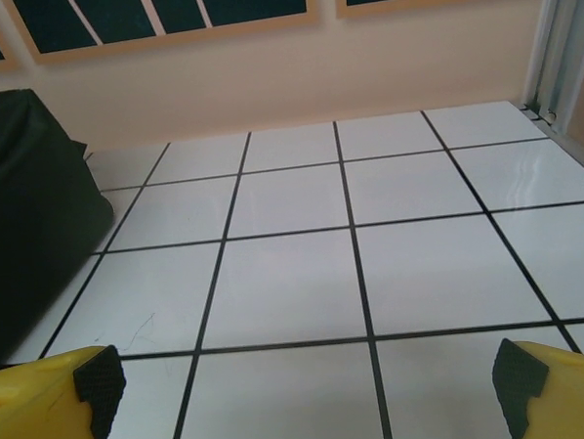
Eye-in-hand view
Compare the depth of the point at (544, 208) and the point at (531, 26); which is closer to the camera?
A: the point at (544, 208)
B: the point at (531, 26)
A
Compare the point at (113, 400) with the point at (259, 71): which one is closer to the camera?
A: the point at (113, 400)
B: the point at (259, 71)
A
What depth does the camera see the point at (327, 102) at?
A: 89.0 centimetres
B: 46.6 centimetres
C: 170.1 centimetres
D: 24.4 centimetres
B
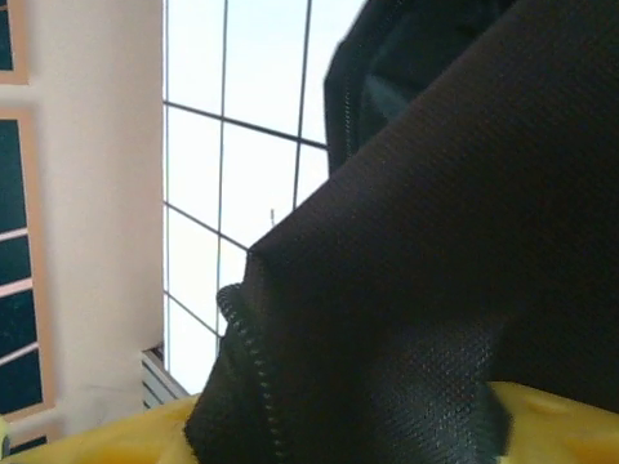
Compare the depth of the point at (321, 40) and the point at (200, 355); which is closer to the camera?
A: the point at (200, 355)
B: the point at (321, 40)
B
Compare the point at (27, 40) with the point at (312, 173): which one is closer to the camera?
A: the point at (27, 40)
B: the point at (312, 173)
B
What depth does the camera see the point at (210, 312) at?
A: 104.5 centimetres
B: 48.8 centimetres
B
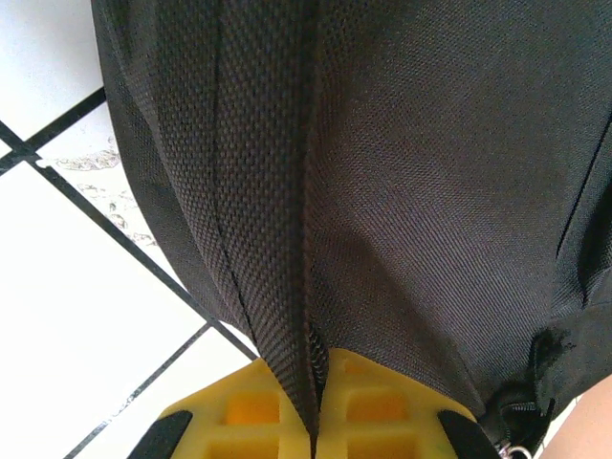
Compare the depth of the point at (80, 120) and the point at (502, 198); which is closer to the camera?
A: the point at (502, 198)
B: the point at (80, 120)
B
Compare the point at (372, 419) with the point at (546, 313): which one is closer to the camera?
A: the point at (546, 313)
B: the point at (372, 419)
B
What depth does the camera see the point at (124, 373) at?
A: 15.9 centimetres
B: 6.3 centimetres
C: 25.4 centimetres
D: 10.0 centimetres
A
